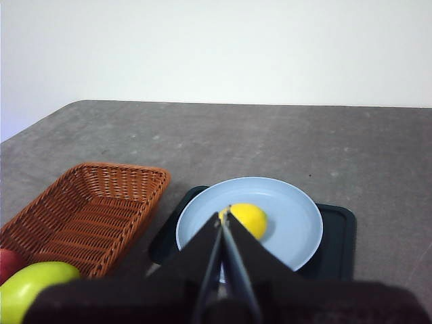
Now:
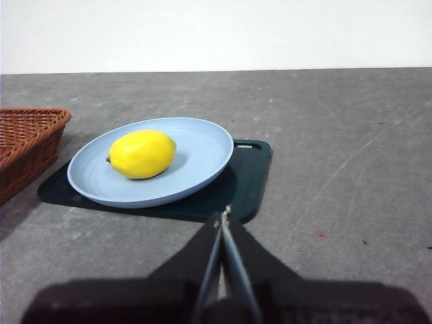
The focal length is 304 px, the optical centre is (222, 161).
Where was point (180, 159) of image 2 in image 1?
[269, 225]
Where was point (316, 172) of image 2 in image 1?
[403, 251]
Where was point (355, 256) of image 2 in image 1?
out of view
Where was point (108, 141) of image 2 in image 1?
[201, 201]
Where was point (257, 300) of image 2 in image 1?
on the gripper
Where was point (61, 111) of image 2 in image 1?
[162, 173]
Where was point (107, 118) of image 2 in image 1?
[190, 163]
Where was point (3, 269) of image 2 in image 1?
out of view
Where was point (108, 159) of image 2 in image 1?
hidden
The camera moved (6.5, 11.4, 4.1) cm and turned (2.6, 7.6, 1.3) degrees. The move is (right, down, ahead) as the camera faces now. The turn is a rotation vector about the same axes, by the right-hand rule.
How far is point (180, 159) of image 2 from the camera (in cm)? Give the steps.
Same point in image 1: (269, 225)
Lens distortion: small
Without the rotation = (269, 225) rotated by (-2.6, -7.6, -1.3) degrees = (230, 238)
Parallax in y = 238 − 159 = 79 px
Pixels from centre = 238 − 161 = 77 px
Depth = (focal length × move down − pixels from centre × move ahead) / parallax = (304 × 11.4 − 77 × 4.1) / 79 = (3465.6 − 315.7) / 79 = 3149.9 / 79 = 39.9 cm
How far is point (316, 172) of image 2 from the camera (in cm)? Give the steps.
Same point in image 1: (403, 251)
Lens distortion: small
Without the rotation = (403, 251) rotated by (-2.6, -7.6, -1.3) degrees = (356, 256)
Parallax in y = 256 − 172 = 84 px
Pixels from centre = 256 − 161 = 95 px
Depth = (focal length × move down − pixels from centre × move ahead) / parallax = (304 × 11.4 − 95 × 4.1) / 84 = (3465.6 − 389.5) / 84 = 3076.1 / 84 = 36.6 cm
